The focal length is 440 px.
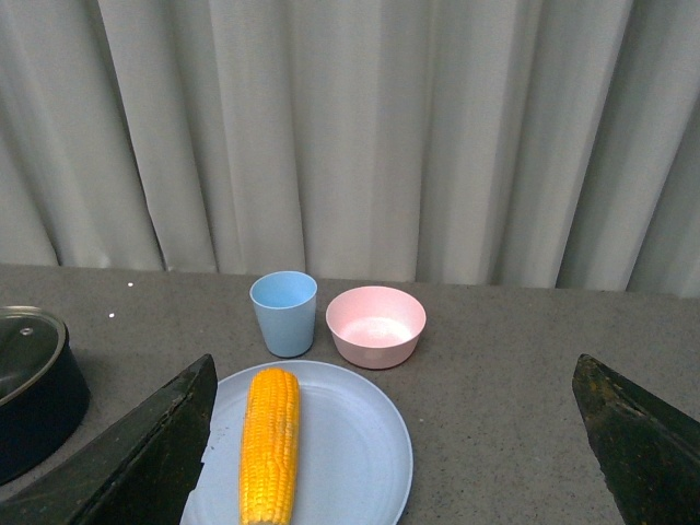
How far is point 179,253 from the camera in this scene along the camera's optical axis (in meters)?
0.677

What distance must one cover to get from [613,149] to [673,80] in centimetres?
9.8

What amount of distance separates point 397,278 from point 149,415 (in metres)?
0.609

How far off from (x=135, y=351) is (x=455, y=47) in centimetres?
54.1

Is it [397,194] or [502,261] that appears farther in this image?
[502,261]

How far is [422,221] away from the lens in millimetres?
653

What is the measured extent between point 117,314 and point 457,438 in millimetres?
476

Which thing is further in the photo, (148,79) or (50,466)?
(148,79)

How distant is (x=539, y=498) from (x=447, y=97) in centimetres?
45.5

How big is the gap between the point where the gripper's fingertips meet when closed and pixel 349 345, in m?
0.396

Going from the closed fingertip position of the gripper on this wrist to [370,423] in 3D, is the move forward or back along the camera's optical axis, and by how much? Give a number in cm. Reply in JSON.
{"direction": "forward", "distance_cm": 32.6}

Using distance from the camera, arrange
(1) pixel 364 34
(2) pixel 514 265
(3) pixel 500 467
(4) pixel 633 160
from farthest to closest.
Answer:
(2) pixel 514 265 > (4) pixel 633 160 > (1) pixel 364 34 > (3) pixel 500 467

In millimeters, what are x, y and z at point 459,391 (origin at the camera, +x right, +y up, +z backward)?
(120, -136, -479)

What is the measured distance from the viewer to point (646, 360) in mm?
518

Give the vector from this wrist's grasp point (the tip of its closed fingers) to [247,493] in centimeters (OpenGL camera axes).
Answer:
(-8.7, -15.0, -23.0)

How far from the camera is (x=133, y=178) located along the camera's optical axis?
0.622m

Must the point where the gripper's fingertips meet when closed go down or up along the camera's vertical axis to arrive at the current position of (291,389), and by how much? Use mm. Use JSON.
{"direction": "down", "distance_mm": 97}

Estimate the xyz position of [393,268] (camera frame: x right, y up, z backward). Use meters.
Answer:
(0.065, -0.001, -0.667)

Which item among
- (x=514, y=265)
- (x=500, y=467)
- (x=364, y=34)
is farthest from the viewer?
(x=514, y=265)

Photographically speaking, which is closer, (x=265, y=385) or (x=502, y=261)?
(x=265, y=385)

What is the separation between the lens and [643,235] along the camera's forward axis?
0.613 m

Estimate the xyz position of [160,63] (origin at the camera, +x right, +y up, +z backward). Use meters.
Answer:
(-0.230, 0.246, -0.521)

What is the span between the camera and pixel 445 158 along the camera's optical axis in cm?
59.2

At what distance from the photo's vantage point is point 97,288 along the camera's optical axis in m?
0.661

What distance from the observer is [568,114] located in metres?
0.540

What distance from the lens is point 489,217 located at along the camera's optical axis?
616mm
